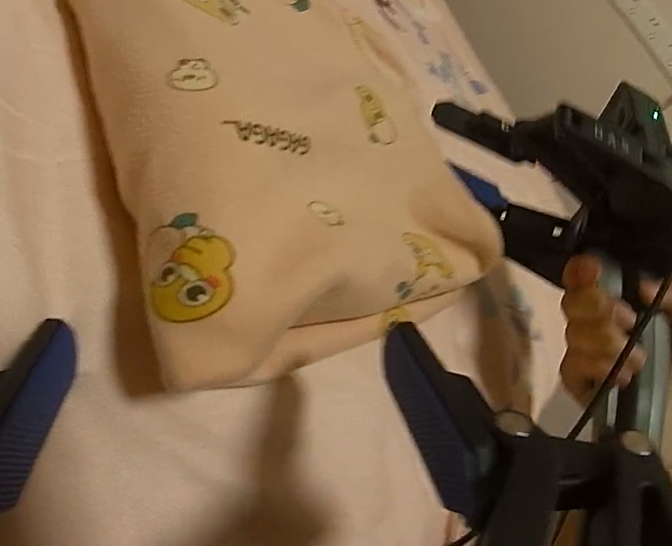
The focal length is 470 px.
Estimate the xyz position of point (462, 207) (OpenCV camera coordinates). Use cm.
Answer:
(5.7, -2.7, 20.2)

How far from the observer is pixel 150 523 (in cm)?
9.3

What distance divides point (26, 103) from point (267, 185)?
0.076 metres

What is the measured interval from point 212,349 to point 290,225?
0.039 meters

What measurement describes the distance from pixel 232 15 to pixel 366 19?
31.9cm

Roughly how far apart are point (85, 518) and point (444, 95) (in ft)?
1.629

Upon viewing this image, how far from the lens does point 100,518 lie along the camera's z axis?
8.4cm

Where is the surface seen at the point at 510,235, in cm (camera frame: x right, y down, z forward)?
(10.4, -1.9, 26.6)

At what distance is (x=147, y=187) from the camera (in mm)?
109

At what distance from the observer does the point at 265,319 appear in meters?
0.110

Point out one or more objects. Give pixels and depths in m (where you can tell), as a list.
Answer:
- power strip [650,26]
- folded pink garment [255,102]: 0.133 m

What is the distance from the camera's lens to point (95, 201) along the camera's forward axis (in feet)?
0.382

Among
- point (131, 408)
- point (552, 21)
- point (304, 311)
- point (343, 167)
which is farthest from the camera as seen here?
point (552, 21)

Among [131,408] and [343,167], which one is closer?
[131,408]

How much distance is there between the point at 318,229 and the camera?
0.130 meters

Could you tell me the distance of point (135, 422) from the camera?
101 millimetres

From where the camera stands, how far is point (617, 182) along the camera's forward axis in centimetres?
19.1

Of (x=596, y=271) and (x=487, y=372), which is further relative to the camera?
(x=487, y=372)
